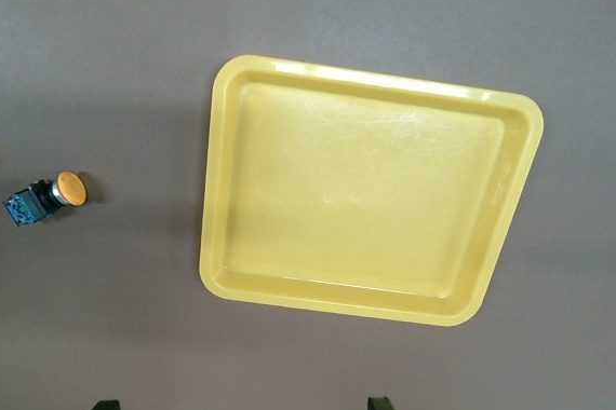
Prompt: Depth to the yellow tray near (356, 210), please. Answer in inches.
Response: The camera is 18.7 inches from the yellow tray near (356, 210).

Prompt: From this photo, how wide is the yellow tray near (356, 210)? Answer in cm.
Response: Somewhere near 33.1 centimeters.

